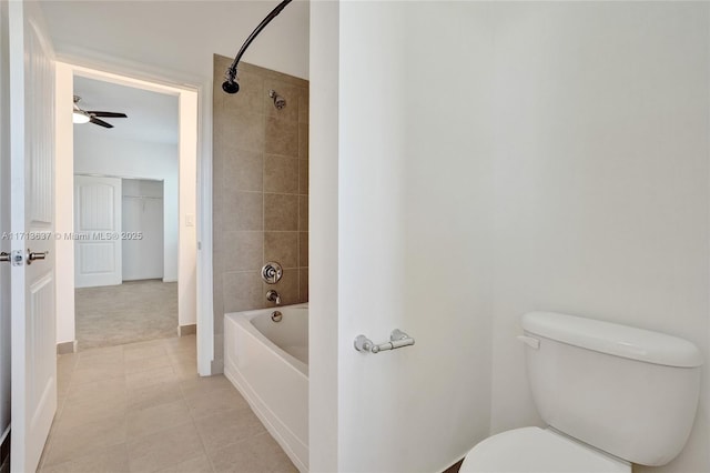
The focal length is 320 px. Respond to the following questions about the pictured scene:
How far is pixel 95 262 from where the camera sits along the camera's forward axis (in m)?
5.36

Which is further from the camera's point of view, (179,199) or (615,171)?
(179,199)

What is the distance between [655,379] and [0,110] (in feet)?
7.97

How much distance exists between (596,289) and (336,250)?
912 millimetres

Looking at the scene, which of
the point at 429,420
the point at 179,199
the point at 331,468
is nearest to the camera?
the point at 331,468

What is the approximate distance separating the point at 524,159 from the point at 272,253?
72.5 inches

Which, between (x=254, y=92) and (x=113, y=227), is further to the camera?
(x=113, y=227)

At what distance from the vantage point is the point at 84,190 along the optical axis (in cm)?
518

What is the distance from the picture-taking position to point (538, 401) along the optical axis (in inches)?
42.8

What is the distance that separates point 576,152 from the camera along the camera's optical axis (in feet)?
3.78

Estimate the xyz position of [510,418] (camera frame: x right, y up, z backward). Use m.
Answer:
(0.67, -0.78, -1.36)

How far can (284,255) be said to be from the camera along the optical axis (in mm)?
2547

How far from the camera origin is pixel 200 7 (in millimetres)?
2098

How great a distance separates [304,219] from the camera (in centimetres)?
263

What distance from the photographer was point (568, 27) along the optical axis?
3.87 feet

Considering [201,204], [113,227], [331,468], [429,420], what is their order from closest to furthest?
[331,468] → [429,420] → [201,204] → [113,227]

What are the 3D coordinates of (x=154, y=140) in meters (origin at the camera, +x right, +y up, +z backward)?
(-3.42, 1.64, -5.44)

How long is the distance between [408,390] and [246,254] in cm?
165

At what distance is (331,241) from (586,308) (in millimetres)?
931

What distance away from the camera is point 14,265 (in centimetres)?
117

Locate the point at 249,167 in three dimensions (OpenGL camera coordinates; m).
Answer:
(-0.78, 0.51, -2.36)

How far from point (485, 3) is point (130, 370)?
10.1 ft

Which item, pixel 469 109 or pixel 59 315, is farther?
pixel 59 315
